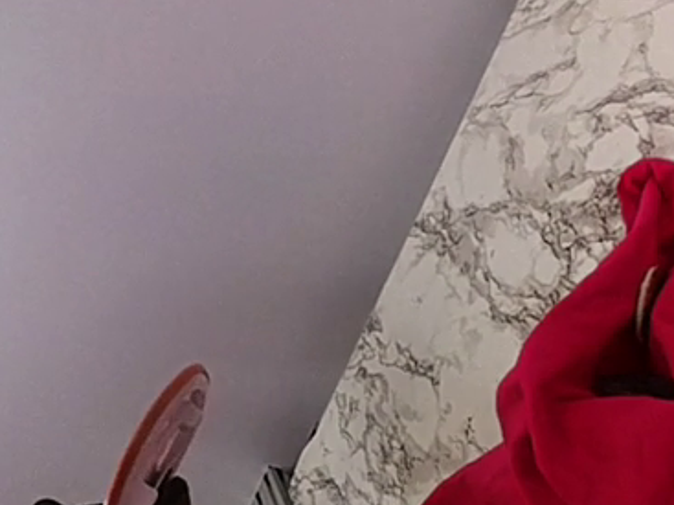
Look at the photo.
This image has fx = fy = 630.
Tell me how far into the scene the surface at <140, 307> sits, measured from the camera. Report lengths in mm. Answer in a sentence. Seen from the camera, the surface at <140, 307> lies at a depth of 708 mm.
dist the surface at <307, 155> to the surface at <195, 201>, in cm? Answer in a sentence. The straight-line distance between the surface at <307, 155> and the surface at <195, 201> is 14.0 cm.
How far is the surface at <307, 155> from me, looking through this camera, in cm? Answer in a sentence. Looking through the camera, the surface at <307, 155> is about 73.4 cm away.
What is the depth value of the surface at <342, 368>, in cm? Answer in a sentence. The camera sees the surface at <342, 368> at a depth of 79.1 cm.
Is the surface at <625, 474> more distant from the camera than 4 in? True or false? true
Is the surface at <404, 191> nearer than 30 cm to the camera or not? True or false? false
